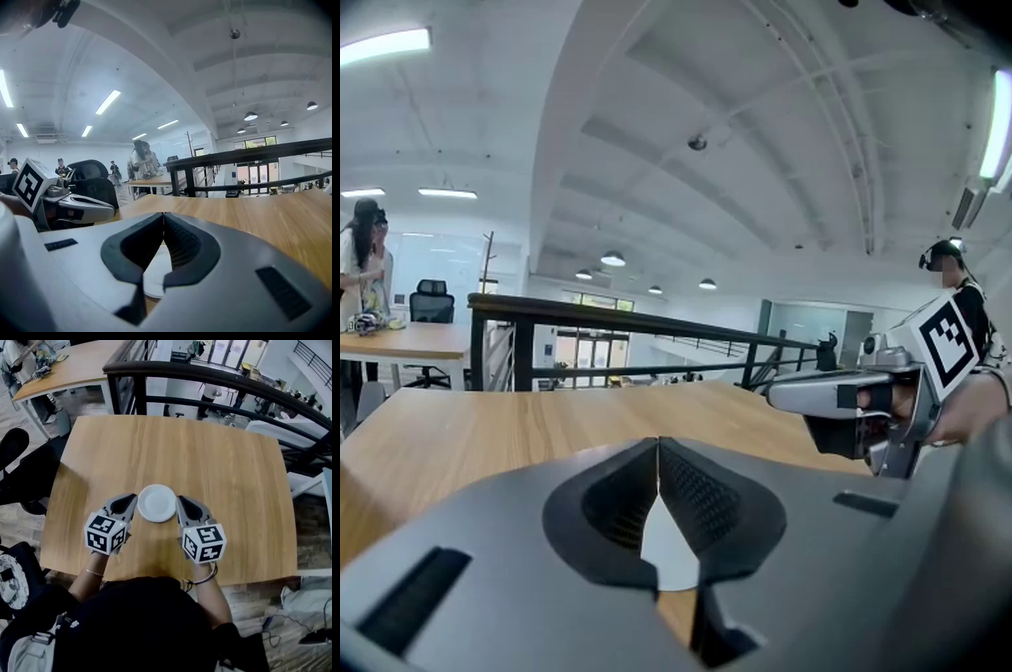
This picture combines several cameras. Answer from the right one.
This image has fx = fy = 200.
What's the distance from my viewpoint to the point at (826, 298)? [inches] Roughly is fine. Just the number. 183
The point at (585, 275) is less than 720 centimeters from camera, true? Yes
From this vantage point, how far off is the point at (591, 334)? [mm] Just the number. 6790
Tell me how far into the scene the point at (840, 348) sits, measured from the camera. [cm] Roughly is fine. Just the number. 487
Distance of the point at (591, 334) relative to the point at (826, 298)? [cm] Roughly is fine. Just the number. 740
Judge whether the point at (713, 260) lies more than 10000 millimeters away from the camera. No
